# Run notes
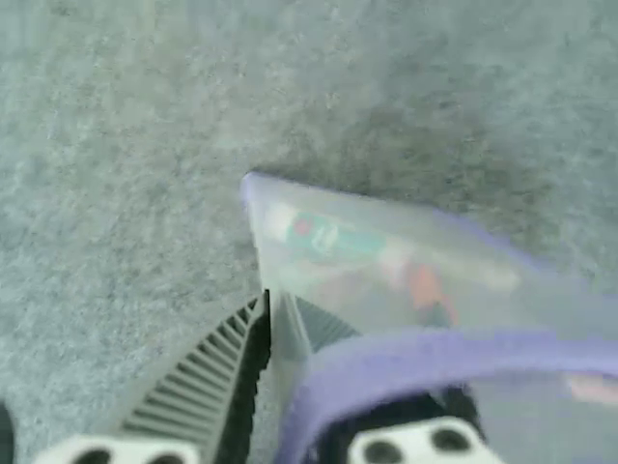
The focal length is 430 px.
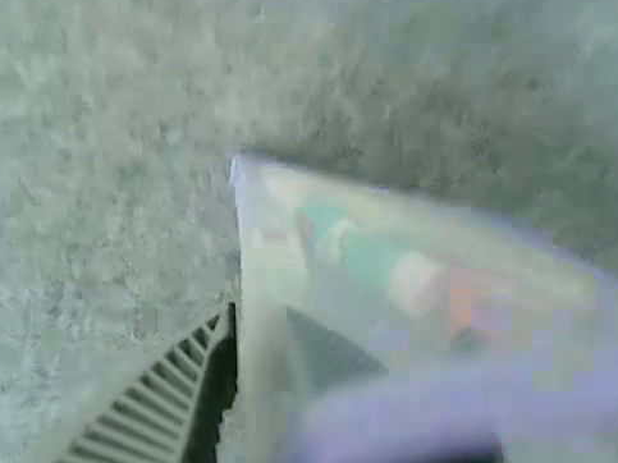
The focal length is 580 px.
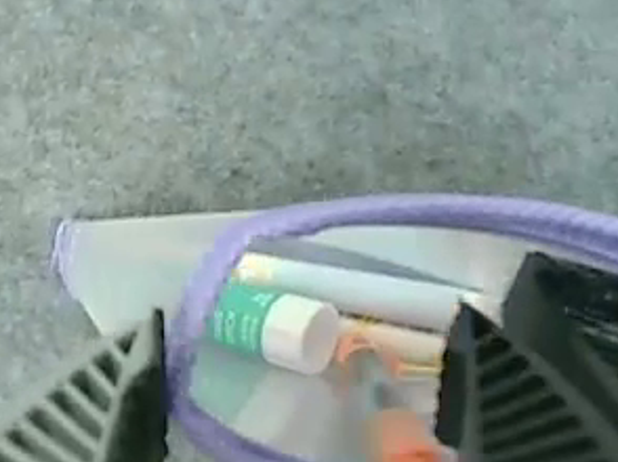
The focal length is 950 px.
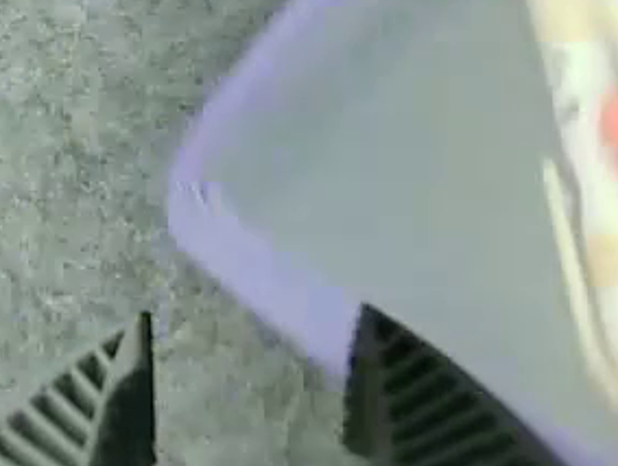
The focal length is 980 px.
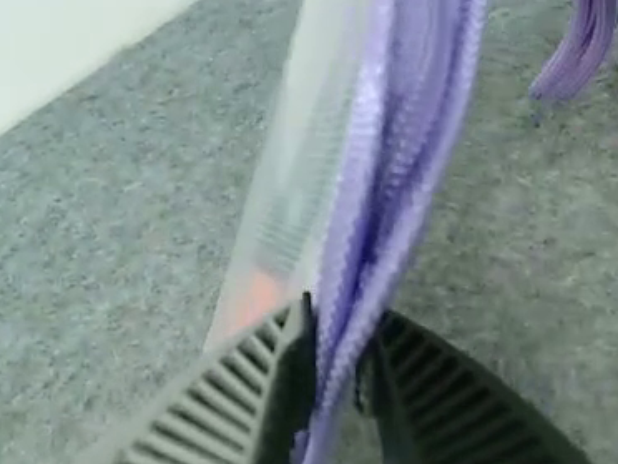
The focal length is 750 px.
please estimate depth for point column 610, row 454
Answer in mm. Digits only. 248
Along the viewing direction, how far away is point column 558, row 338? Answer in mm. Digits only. 276
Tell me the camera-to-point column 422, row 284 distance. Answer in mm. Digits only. 307
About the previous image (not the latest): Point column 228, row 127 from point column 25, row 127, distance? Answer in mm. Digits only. 44
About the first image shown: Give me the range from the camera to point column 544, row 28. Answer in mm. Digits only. 304
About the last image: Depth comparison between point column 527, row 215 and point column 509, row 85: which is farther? point column 509, row 85
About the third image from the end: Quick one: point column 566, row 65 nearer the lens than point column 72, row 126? no
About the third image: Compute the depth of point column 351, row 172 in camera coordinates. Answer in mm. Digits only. 366
